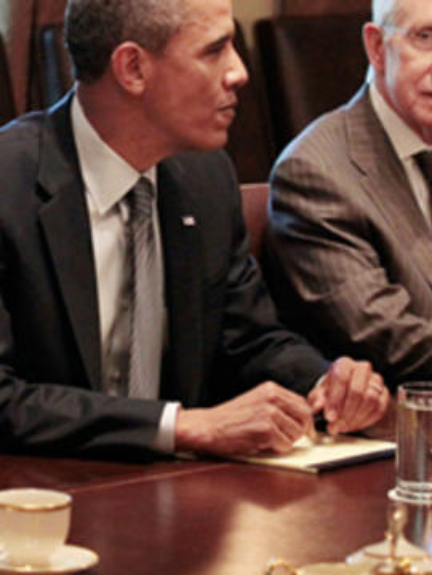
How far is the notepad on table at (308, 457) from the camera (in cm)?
331.5
